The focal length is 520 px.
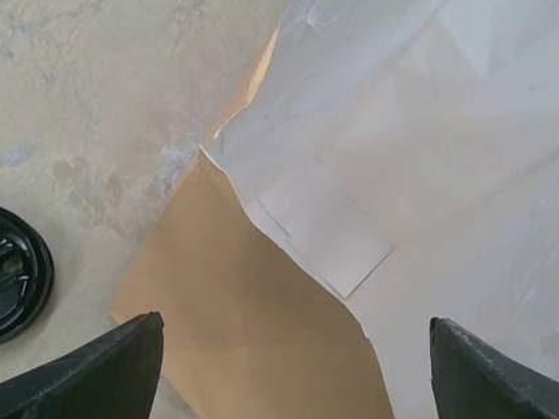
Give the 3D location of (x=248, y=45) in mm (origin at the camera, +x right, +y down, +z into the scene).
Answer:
(-28, -150, 490)

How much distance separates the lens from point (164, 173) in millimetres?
419

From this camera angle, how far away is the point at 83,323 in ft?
1.184

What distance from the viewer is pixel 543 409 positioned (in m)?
0.078

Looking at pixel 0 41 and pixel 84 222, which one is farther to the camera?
pixel 0 41

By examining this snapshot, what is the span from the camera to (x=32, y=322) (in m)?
0.339

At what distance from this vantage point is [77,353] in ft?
0.367

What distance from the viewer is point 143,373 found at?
0.132 meters

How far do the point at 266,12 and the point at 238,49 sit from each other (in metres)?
0.057

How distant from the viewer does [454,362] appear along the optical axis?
116mm

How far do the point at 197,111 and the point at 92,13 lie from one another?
12.3 cm

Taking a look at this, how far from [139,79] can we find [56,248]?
158 mm

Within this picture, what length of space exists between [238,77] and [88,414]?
0.404 meters

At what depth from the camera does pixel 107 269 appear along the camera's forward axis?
14.95 inches

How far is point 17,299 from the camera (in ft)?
1.106

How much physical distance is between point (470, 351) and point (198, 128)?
36.5 cm

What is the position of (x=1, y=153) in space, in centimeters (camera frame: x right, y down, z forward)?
(-20.1, -4.0, 39.6)

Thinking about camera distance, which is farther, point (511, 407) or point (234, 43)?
point (234, 43)

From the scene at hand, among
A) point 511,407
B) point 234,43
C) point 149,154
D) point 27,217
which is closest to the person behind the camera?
point 511,407

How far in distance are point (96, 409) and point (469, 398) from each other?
3.02 inches

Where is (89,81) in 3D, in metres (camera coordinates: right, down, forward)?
(-0.152, -0.102, 0.436)

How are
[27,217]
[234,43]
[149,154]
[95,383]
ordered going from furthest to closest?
[234,43] → [149,154] → [27,217] → [95,383]
